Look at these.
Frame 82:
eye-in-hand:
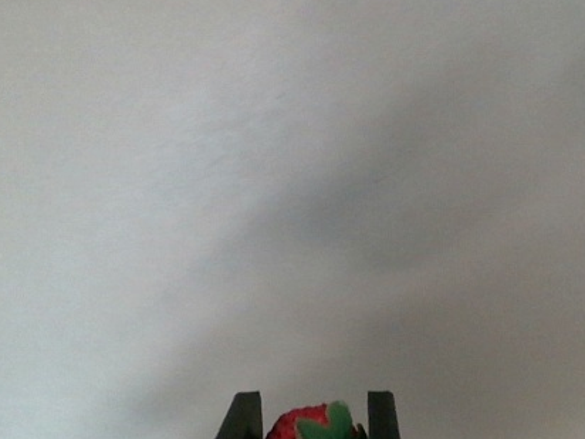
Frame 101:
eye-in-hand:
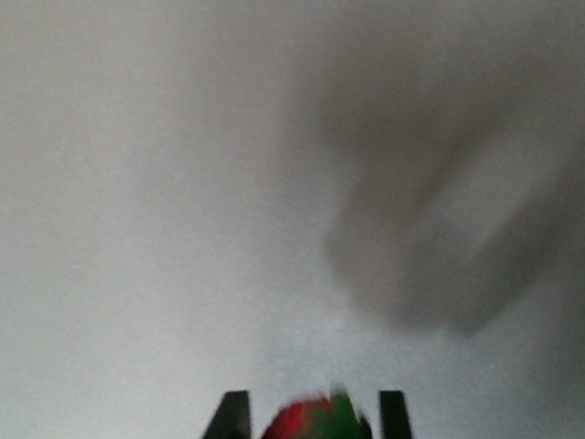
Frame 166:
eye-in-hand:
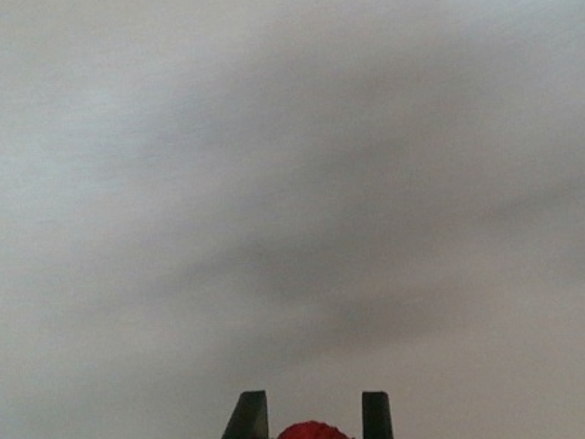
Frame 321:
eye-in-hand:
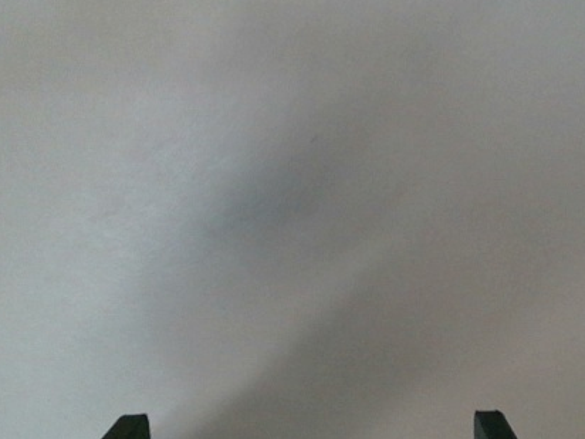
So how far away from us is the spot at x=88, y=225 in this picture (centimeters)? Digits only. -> 41.8
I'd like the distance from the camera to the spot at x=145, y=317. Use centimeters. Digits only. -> 44.8
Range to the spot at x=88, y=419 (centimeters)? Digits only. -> 51.2
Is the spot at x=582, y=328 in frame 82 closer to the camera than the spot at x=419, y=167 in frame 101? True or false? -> False
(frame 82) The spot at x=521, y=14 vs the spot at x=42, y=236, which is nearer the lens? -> spot at x=521, y=14
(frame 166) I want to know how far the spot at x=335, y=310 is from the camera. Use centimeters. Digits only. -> 26.5
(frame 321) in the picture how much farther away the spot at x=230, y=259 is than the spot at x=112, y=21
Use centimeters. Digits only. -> 6.2
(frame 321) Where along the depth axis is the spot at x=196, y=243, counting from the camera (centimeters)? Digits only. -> 41.0
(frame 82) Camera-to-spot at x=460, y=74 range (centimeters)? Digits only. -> 24.8
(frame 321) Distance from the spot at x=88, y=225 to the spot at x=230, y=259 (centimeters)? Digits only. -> 10.7
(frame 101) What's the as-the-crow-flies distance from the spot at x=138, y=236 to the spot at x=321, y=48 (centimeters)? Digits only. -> 9.6
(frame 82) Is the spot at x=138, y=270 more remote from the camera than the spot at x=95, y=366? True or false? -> False
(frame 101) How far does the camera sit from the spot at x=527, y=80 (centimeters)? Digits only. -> 11.5
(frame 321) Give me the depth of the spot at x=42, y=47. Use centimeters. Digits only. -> 36.4
